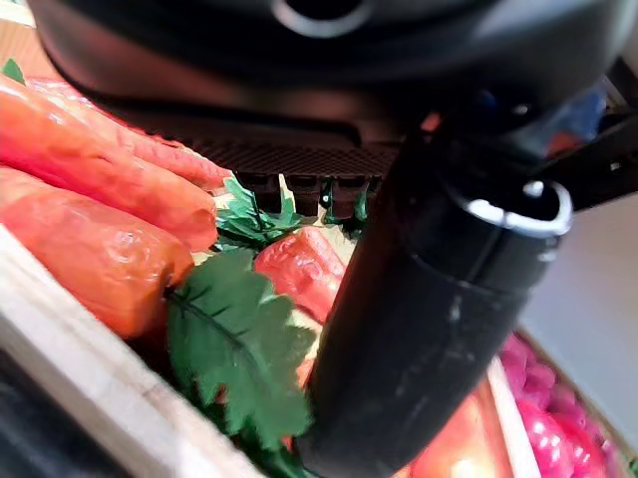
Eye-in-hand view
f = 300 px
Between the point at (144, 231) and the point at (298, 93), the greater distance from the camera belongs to the point at (144, 231).
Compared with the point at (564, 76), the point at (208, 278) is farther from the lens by 5.8 centimetres.
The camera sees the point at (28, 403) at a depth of 7.4 centimetres.
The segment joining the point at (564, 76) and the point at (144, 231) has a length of 11.5 centimetres.
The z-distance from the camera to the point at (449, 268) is 5.2 centimetres.
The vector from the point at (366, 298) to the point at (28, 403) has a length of 8.9 centimetres.
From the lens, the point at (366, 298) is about 6.3 centimetres away.
